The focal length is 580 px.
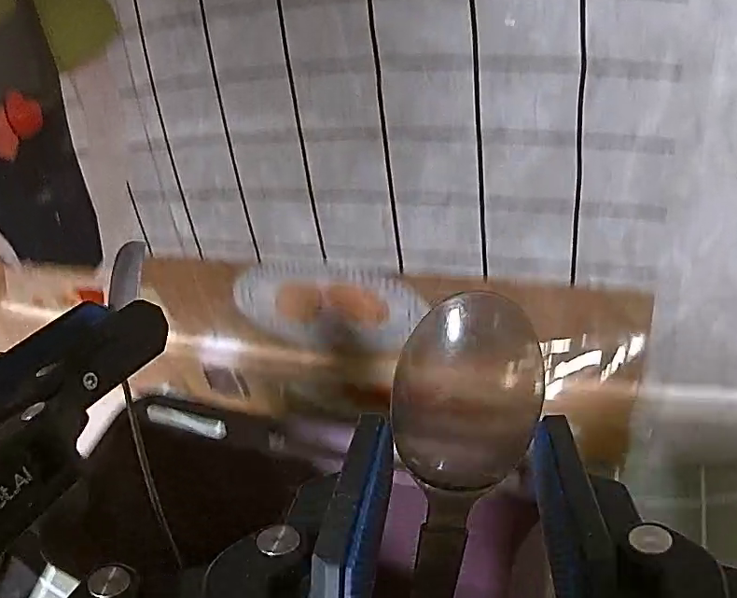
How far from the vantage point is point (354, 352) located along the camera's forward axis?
0.32 meters

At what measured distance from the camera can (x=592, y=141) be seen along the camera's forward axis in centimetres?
20.7

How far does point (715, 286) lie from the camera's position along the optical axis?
0.22m

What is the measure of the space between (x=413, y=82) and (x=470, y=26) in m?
0.03

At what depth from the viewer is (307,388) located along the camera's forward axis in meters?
0.34

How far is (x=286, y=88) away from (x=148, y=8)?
3.38 inches

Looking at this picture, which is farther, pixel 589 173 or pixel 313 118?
pixel 313 118

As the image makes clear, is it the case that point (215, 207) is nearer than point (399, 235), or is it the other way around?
point (399, 235)

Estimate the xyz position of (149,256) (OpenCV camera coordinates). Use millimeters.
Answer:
(-137, -25, 339)

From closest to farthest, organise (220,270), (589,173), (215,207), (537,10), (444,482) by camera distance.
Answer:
(444,482) < (537,10) < (589,173) < (215,207) < (220,270)

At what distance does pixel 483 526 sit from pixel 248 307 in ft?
0.65

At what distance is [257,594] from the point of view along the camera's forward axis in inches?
2.78

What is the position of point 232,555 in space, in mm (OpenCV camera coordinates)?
(-21, 38, 79)

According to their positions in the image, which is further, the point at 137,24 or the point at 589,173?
the point at 137,24

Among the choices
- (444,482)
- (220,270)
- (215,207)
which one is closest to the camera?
(444,482)

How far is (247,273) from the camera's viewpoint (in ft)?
1.04

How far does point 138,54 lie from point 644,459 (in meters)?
0.34

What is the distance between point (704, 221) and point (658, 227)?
2.1cm

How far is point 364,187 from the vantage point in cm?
25.8

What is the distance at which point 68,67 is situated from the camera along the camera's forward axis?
276mm

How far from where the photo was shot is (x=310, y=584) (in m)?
0.08

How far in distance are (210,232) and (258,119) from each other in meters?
0.08

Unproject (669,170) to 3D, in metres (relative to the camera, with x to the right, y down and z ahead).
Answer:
(0.118, -0.051, 0.201)
